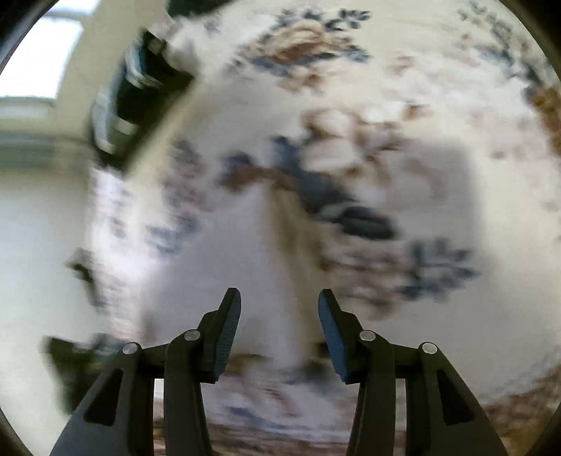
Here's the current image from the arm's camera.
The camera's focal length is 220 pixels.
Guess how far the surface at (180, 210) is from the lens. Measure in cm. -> 35.0
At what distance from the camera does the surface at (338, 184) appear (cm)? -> 20.9
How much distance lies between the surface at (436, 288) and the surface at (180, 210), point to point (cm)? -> 38.5
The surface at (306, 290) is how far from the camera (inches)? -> 8.8
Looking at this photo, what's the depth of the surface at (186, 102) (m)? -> 0.362
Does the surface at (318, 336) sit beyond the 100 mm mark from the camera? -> yes
